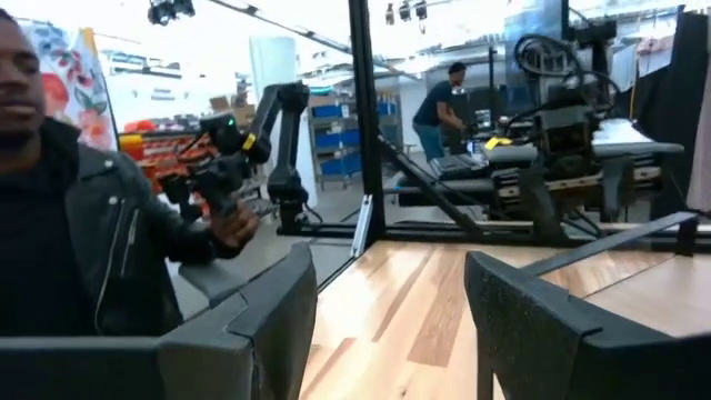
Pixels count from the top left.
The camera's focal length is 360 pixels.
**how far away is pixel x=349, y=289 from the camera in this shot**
about 56.0 centimeters

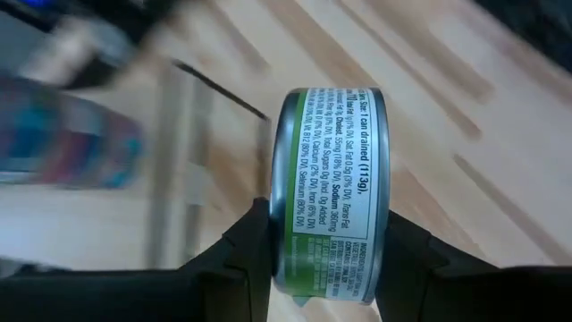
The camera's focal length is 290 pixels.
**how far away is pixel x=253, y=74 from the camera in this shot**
about 42.6 centimeters

